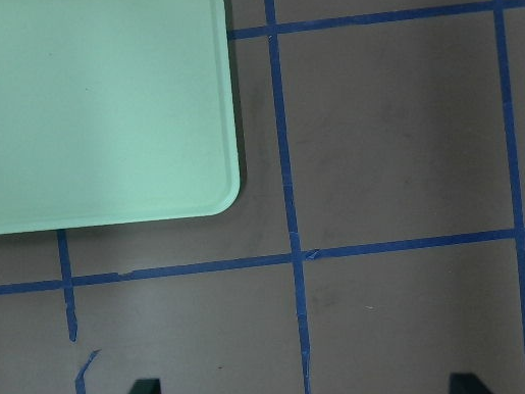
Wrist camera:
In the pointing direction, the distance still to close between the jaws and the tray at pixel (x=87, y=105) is 0.35 metres.
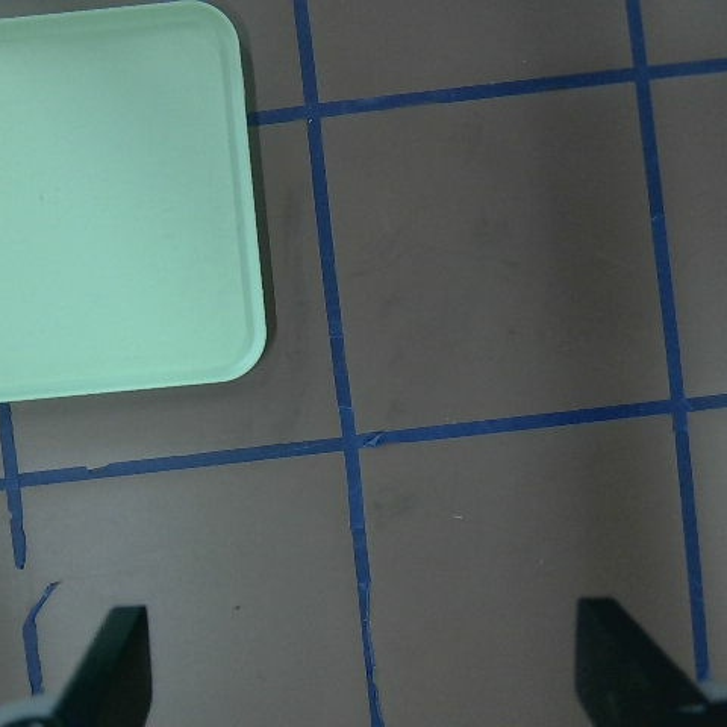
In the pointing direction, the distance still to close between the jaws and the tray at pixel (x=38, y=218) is 0.35 metres.
